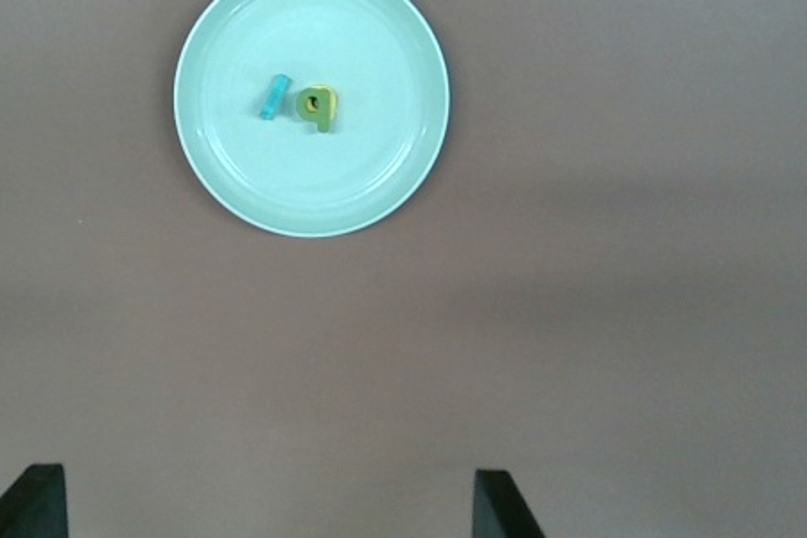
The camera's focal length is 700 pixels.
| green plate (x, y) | (255, 176) |
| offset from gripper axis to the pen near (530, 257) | Can't see any pen |
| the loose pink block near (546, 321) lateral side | No loose pink block visible |
